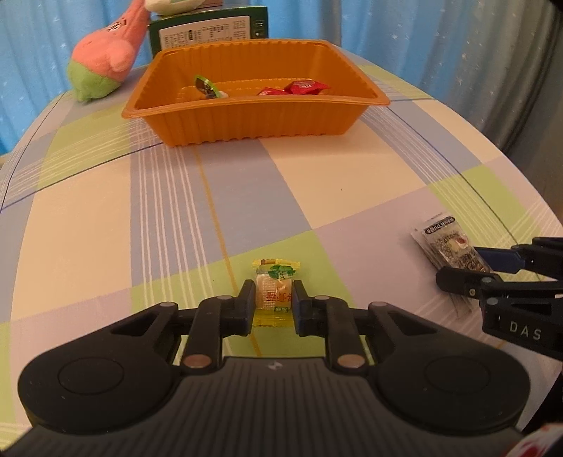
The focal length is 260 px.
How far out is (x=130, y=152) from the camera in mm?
270

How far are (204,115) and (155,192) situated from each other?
0.087 meters

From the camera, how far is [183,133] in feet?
0.824

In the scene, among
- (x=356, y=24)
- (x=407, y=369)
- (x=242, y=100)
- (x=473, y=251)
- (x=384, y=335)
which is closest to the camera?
(x=407, y=369)

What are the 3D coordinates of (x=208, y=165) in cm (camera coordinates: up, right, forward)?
(5.7, -6.7, 25.5)

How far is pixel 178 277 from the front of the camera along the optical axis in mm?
179

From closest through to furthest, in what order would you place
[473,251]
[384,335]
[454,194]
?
[384,335], [473,251], [454,194]

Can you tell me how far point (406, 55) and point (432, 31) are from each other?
170 millimetres

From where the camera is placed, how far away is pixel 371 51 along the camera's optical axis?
2.313ft

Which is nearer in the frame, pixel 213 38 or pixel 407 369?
pixel 407 369

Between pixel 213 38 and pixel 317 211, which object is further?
pixel 213 38

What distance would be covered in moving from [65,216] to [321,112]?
28.9cm

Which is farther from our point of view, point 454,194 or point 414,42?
point 414,42

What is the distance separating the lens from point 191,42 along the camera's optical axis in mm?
339

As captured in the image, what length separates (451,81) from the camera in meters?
0.767

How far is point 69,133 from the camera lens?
1.015ft

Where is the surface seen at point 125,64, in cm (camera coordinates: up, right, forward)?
(26.5, -25.0, 32.9)

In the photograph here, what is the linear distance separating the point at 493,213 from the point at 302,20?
73.5cm

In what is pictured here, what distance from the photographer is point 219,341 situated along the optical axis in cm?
6.9

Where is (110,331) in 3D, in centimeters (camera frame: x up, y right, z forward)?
(-3.5, -5.3, 6.7)

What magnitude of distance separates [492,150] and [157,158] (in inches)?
19.47

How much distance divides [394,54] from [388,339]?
0.912 metres

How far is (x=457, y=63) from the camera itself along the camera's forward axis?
0.696m
